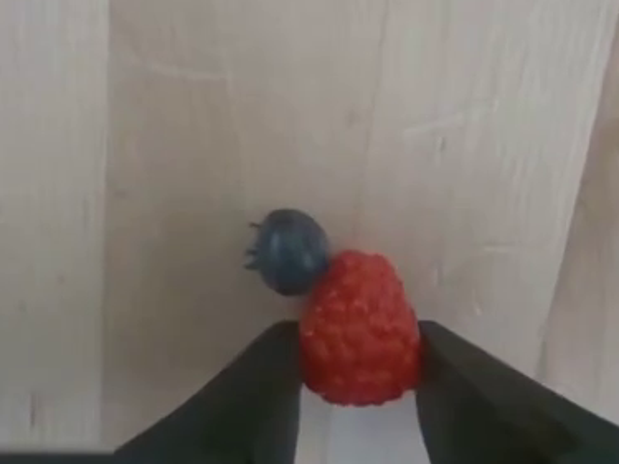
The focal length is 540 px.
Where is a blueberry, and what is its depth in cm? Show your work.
Location: (294, 251)
Endpoints: (255, 223), (319, 275)
Size in pixels = √((319 - 255)² + (275 - 223)²) = 82 px
True size ≈ 1.5 cm
Distance from the camera = focal length · true size / size in pixels = 540 · 1.5 / 82 = 9.9 cm
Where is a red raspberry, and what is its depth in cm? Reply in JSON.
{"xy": [360, 326], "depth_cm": 9.3}
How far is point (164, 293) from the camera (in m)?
0.097
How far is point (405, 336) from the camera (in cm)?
9.5
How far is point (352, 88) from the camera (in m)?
0.095
